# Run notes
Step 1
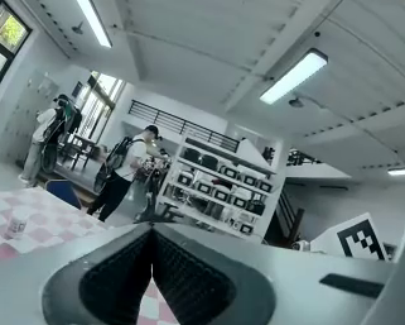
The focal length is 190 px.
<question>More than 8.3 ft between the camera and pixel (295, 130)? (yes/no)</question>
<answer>Yes.</answer>
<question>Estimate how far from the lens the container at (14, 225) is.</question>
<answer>1.2 ft.</answer>
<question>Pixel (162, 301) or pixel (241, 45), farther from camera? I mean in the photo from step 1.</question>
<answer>Pixel (241, 45).</answer>
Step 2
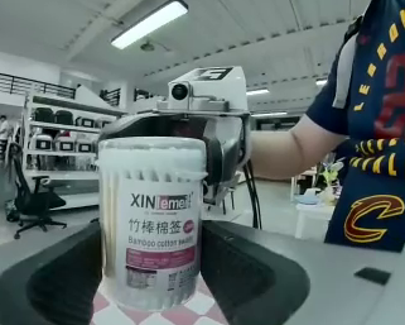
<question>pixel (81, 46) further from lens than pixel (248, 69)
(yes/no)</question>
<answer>No.</answer>
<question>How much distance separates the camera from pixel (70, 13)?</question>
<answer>5.3 ft.</answer>
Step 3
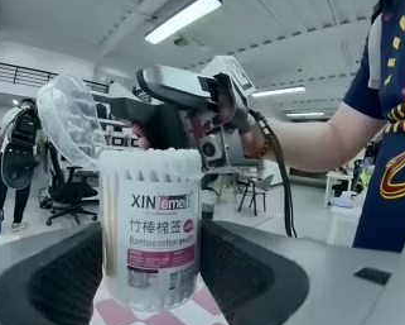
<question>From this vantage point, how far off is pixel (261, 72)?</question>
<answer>13.6 ft.</answer>
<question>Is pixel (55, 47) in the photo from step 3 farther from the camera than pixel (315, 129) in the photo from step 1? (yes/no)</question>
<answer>No.</answer>
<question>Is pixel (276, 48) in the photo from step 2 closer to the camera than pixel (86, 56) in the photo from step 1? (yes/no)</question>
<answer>Yes.</answer>
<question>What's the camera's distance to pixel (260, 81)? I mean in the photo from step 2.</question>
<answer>15.1 ft.</answer>
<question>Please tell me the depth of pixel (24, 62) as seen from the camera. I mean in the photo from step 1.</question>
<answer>7.2 ft.</answer>
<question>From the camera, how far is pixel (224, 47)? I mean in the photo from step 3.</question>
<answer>10.2 ft.</answer>
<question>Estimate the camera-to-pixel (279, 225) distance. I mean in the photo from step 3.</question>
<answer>11.4 ft.</answer>
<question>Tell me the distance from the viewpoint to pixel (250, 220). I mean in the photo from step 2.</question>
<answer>12.3 ft.</answer>
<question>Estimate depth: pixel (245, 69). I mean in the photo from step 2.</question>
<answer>12.7 ft.</answer>
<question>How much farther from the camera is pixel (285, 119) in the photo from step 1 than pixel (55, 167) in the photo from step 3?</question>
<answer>6.6 ft.</answer>
